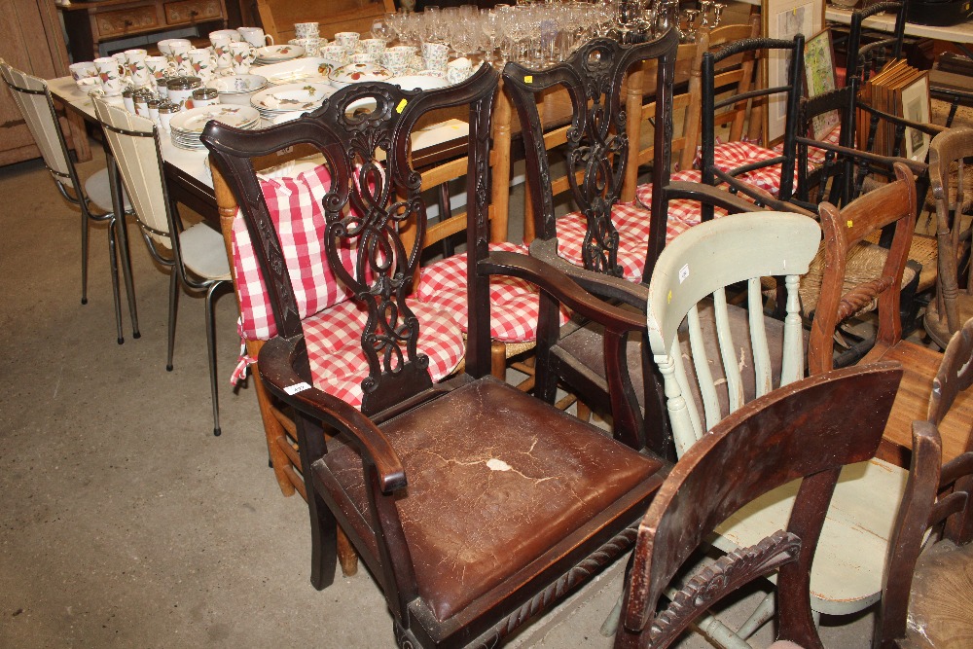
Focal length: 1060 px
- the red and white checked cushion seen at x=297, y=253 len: 0.4 meters
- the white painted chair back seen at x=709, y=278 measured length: 0.5 meters
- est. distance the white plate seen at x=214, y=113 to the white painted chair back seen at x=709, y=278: 1.6 meters
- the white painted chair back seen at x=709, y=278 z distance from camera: 2.0 meters
